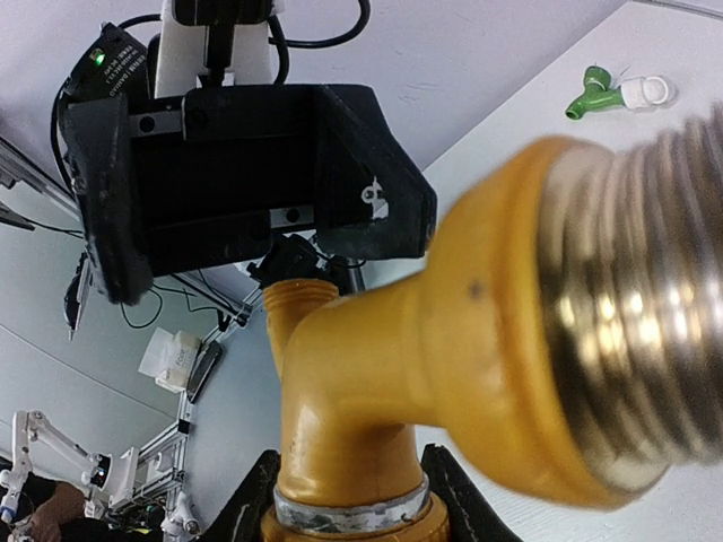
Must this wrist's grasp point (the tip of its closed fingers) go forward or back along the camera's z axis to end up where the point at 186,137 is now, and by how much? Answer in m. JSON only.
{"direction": "forward", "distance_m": 0.030}

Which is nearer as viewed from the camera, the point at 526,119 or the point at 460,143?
the point at 526,119

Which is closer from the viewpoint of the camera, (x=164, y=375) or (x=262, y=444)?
(x=262, y=444)

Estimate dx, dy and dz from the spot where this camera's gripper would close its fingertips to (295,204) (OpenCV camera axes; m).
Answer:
(-0.026, -0.078, 0.062)

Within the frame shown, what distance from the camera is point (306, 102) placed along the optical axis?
0.14 metres

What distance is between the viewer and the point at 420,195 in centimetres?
9.3

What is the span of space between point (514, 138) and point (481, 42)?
0.587 feet

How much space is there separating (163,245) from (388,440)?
4.27 inches

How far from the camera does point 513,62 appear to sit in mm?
555

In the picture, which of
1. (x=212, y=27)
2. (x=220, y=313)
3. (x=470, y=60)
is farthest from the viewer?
(x=220, y=313)

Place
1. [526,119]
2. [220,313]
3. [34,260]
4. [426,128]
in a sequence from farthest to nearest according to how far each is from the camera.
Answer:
[34,260]
[220,313]
[426,128]
[526,119]

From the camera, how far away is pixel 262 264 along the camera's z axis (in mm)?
482

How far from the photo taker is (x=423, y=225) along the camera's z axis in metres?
0.10

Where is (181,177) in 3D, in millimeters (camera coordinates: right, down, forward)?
(-64, -35, 132)

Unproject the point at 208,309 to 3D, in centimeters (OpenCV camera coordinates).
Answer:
(-33.0, 8.7, 84.5)

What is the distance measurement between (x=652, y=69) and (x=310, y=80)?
50.9 centimetres

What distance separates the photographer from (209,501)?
54.7cm

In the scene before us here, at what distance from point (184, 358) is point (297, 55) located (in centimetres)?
73.2

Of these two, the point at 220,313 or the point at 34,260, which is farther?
the point at 34,260

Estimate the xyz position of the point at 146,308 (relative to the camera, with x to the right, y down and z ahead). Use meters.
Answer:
(-0.491, 0.088, 0.833)

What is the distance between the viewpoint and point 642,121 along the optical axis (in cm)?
35.5

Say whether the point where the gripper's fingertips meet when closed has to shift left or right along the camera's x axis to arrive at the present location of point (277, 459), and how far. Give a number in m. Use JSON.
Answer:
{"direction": "left", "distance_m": 0.020}

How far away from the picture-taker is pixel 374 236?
0.12m

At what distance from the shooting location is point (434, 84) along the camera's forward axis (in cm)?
57.5

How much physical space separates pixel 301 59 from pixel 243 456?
62.4 cm

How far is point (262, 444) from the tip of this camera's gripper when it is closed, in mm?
508

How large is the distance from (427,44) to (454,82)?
8.0 cm
